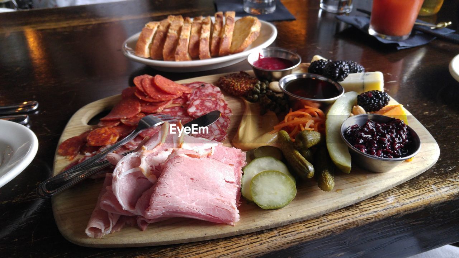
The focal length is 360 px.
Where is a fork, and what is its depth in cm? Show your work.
Position in the image: (82, 175)
Opposite edges: (38, 194), (166, 114)
Span in the image = √((166 − 38)² + (194 − 114)²) = 151 px
Actual span ≈ 13.6 cm
Distance from the camera = focal length × actual span / span in the image = 360 × 13.6 / 151 = 32.4 cm
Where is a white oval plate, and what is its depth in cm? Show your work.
Position in the image: (201, 64)
Opposite edges: (126, 56), (273, 41)
Span in the image = √((273 − 126)² + (56 − 41)²) = 148 px
Actual span ≈ 21.3 cm
Distance from the camera = focal length × actual span / span in the image = 360 × 21.3 / 148 = 51.8 cm
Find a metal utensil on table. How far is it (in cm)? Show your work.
Position in the image: (98, 166)
Opposite edges: (37, 192), (221, 113)
Span in the image = √((221 − 37)² + (192 − 113)²) = 200 px
Actual span ≈ 18.0 cm
Distance from the camera = focal length × actual span / span in the image = 360 × 18.0 / 200 = 32.4 cm
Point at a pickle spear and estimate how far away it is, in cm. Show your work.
Position in the image: (334, 130)
Opposite edges: (337, 166), (346, 92)
Span in the image = √((346 − 337)² + (166 − 92)²) = 75 px
Actual span ≈ 7.3 cm
Distance from the camera = focal length × actual span / span in the image = 360 × 7.3 / 75 = 35.0 cm
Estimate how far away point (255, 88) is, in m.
0.443
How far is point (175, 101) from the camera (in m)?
0.454
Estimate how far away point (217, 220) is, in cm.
29.9
